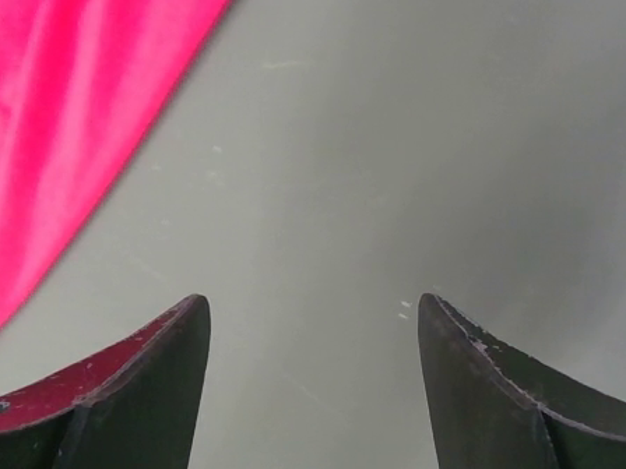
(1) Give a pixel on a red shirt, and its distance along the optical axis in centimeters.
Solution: (x=35, y=77), 27cm
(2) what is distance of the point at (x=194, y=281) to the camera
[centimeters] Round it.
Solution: ~26cm
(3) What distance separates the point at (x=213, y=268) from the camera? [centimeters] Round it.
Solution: ~26cm
